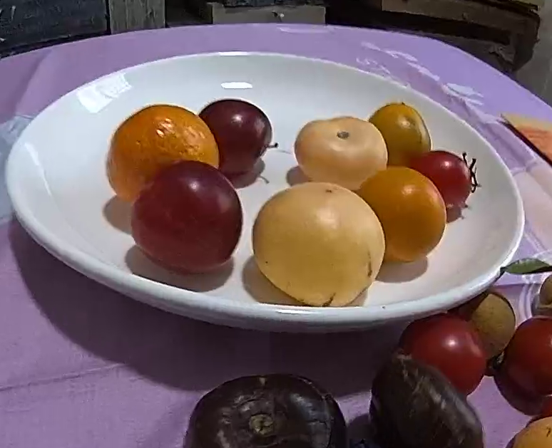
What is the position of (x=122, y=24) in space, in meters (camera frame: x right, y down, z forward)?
(-0.400, -0.603, 1.135)

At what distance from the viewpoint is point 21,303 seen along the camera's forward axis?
0.15 meters

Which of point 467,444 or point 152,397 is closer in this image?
point 467,444

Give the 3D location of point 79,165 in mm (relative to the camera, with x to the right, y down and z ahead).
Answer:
(-100, -34, 212)

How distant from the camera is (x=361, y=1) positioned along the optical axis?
4.002 feet

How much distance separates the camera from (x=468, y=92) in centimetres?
44.7

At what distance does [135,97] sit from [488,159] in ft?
0.71

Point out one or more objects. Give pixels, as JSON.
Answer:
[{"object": "white bowl", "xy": [53, 206]}]

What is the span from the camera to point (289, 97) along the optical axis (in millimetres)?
305

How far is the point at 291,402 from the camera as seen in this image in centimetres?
11.0

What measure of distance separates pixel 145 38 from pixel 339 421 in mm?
519

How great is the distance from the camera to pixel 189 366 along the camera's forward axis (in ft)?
0.46

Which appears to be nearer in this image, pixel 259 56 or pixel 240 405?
pixel 240 405

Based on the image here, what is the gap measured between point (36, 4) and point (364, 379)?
1.28m

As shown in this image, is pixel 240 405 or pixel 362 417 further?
pixel 362 417

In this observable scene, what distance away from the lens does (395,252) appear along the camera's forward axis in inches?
6.55

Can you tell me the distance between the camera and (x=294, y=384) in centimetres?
11.6
